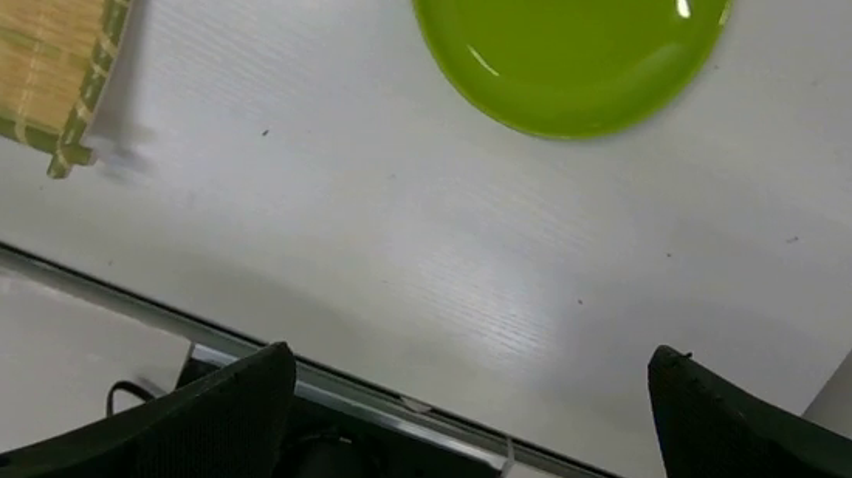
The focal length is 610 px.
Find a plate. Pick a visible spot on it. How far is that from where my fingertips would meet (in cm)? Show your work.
Where the fingertips would meet: at (470, 355), depth ≈ 14.9 cm
Plate: at (567, 19), depth ≈ 29.0 cm
Ahead = object depth - fingertip depth = 29.0 - 14.9 = 14.1 cm
Right of the fingertips ≈ 4.1 cm
Down from the fingertips ≈ -14.3 cm
Total distance = √(ahead² + right² + down²) = √(14.1² + 4.1² + (-14.3)²) = 20.5 cm
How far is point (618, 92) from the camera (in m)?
0.301
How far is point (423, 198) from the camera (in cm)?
32.2
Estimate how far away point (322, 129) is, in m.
0.305
